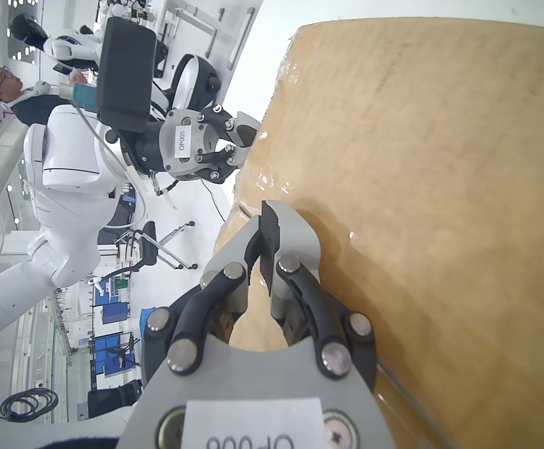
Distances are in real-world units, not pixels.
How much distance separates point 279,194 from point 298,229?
4.3cm

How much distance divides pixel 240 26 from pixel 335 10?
1.93m

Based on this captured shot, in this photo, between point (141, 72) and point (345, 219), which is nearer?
point (345, 219)

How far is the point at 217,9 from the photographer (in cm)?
199.2

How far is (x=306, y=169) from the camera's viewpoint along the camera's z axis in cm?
12.0

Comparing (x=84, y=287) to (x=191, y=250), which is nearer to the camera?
(x=191, y=250)

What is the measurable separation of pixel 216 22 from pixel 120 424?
90.84 inches

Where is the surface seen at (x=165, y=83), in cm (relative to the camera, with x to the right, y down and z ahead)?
(-164.8, -217.7, 323.5)

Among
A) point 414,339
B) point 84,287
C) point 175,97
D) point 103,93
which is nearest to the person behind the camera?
point 414,339

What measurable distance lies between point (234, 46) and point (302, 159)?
2.12 meters

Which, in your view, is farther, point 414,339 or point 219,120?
point 219,120

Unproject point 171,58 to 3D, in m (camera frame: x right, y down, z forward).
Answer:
(-1.551, -2.573, 3.187)

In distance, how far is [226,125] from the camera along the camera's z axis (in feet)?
0.73

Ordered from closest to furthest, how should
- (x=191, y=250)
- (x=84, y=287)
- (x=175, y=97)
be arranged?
(x=175, y=97), (x=191, y=250), (x=84, y=287)

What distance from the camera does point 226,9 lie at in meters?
1.86

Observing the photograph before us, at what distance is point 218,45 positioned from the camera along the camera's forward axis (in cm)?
193.7

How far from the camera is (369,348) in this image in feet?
0.20

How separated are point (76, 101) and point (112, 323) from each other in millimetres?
6601

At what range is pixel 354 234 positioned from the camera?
0.10 meters

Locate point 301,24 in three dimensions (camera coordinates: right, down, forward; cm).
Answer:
(6.1, -32.9, 33.1)

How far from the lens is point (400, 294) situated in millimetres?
81

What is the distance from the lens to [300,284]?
0.247ft

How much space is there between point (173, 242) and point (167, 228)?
0.35m
